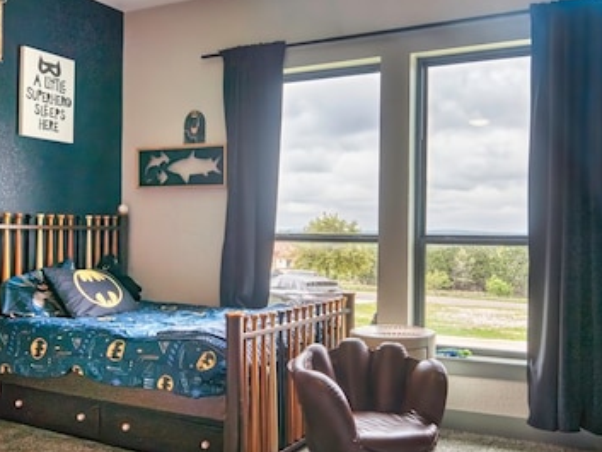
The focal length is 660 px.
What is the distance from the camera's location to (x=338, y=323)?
12.1 feet

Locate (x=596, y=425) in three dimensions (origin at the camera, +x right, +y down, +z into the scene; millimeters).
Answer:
(1465, 992, 3258)

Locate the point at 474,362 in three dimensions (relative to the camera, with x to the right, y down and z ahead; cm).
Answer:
(97, 77, 368)

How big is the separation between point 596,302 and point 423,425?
45.1 inches

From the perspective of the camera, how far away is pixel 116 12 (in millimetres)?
4825

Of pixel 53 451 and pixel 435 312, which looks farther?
pixel 435 312

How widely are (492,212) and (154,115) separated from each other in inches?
97.2

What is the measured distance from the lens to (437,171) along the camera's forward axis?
3.92 meters

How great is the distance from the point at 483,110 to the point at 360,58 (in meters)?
0.80

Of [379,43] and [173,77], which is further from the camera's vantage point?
[173,77]

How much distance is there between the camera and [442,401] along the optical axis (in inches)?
113

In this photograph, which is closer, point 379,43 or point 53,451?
point 53,451

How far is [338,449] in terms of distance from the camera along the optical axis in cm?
264

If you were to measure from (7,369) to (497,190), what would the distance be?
289 cm

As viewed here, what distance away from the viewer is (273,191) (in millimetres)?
4158

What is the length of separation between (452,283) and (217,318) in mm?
1396

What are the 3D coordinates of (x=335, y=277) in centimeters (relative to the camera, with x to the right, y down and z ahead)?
(22, 33, 423)

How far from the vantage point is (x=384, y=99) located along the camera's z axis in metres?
3.95

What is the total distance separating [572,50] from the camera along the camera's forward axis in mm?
3387

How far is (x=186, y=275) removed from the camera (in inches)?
181

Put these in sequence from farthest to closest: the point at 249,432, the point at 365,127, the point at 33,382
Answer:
the point at 365,127, the point at 33,382, the point at 249,432

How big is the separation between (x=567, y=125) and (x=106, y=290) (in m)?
2.79

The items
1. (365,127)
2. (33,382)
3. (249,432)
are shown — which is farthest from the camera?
(365,127)
